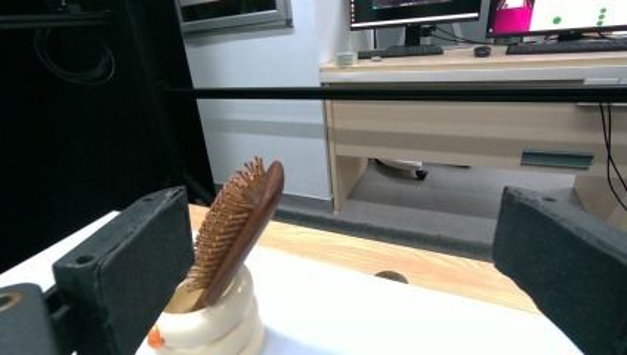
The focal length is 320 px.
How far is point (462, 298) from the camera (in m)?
0.375
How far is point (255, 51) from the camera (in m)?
1.454
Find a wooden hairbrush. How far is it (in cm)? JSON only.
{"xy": [243, 209], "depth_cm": 22.9}
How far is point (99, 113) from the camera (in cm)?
137.7
